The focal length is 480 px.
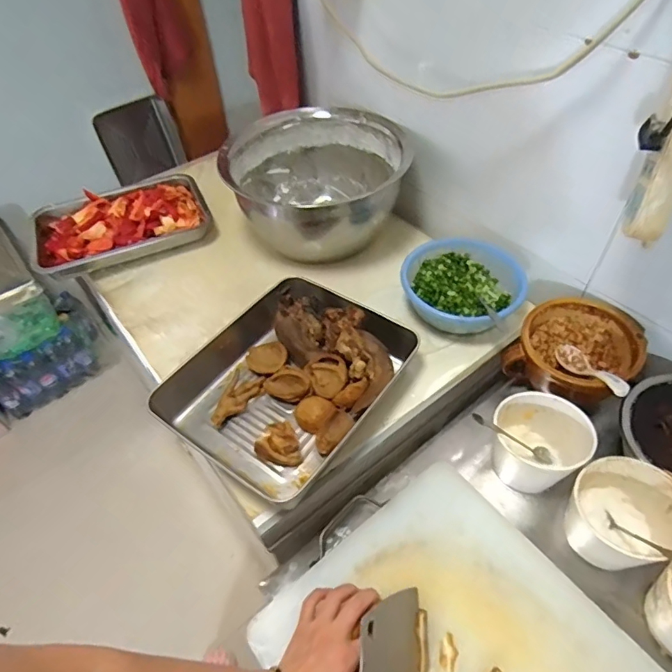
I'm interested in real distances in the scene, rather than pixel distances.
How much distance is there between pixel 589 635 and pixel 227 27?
1.83m

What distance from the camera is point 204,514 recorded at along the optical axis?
4.536 feet

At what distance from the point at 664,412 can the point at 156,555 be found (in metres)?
1.27

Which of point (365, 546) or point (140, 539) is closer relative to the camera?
point (365, 546)

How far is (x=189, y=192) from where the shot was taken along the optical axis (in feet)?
3.10

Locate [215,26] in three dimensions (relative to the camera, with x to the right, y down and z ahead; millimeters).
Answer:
(-390, -1000, 1560)

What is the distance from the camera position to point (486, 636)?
0.51 m

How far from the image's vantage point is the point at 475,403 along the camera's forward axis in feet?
2.45

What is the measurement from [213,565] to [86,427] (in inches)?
28.32

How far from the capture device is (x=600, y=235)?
2.158 ft

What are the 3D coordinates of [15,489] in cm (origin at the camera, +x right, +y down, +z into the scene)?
(-103.5, 49.4, 155.6)

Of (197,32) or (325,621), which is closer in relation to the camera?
(325,621)

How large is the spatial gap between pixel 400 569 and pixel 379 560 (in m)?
0.03

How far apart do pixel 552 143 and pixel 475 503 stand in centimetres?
48.4

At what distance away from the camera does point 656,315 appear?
25.65 inches

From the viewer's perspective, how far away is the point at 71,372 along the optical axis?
5.222ft

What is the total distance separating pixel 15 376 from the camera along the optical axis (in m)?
1.48

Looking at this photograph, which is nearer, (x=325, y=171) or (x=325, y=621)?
(x=325, y=621)

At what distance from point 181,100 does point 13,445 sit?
1.24 metres

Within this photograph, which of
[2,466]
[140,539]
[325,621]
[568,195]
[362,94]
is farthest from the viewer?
[2,466]

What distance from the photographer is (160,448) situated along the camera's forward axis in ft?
5.54

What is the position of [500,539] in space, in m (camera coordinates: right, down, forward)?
(0.192, 0.239, 0.565)

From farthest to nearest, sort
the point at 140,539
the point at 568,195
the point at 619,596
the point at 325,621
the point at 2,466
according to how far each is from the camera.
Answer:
the point at 2,466 > the point at 140,539 > the point at 568,195 > the point at 619,596 > the point at 325,621
